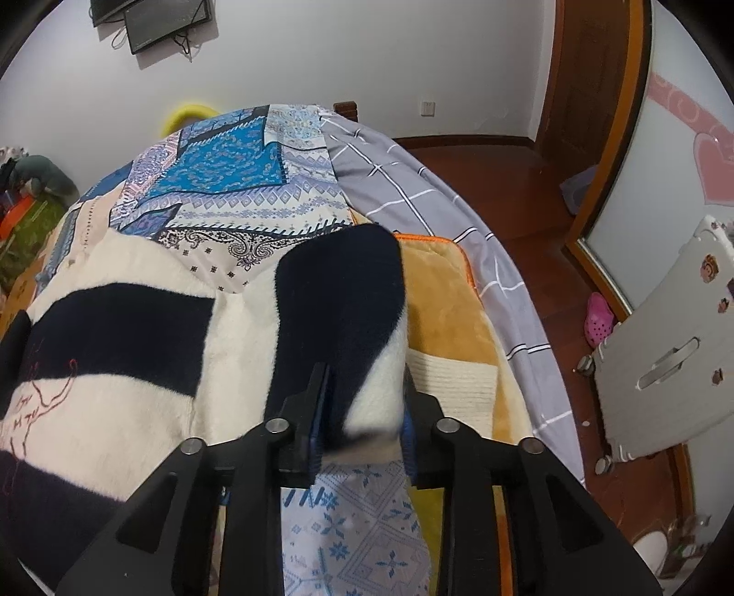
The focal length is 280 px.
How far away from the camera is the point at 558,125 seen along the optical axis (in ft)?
3.98

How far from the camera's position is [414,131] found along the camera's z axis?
142.7cm

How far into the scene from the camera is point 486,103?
1.31 m

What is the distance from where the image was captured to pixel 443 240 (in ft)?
1.07

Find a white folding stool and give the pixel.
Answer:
(665, 348)

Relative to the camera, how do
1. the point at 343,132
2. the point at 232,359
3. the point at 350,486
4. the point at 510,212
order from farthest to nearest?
the point at 510,212, the point at 343,132, the point at 232,359, the point at 350,486

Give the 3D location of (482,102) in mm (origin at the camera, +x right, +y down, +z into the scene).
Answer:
(771, -1255, 1307)

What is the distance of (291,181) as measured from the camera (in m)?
0.36

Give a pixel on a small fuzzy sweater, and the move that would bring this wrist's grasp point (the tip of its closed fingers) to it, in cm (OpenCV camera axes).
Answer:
[115, 330], offset (-20.5, -1.5, 4.3)

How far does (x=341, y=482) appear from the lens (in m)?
0.17

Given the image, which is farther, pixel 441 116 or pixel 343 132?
pixel 441 116

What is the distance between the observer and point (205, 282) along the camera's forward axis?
24.5 cm

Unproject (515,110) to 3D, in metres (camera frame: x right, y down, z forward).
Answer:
(1.069, -1.315, 1.368)

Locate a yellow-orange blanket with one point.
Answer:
[450,311]

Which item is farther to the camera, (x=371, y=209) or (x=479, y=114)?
(x=479, y=114)

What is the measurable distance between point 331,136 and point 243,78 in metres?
1.02

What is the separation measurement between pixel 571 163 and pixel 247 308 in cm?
197.5

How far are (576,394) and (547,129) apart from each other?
1678mm

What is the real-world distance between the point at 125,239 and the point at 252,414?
237 millimetres

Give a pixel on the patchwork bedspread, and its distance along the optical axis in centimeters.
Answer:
(220, 183), 36.8 centimeters

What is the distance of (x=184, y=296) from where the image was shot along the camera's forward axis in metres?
0.22
